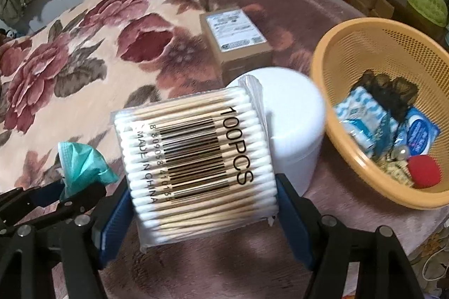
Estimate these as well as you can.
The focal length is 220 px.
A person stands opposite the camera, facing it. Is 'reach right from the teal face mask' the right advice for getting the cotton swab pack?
No.
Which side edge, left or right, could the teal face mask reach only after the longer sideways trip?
Right.
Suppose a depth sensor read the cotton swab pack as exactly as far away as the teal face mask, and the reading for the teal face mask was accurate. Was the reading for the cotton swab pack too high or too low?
Too high.
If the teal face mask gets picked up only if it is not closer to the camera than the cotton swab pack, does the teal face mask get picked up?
Yes.
